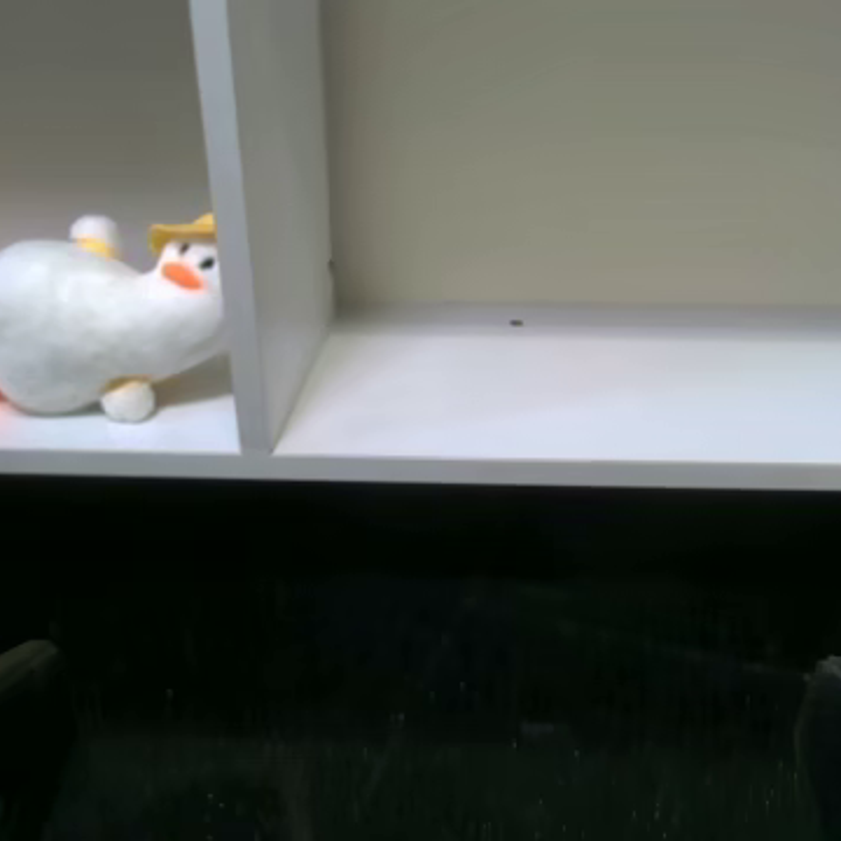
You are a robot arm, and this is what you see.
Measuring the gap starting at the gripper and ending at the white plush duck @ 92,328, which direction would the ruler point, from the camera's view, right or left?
Left.

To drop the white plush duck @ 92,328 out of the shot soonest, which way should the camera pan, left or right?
Right.

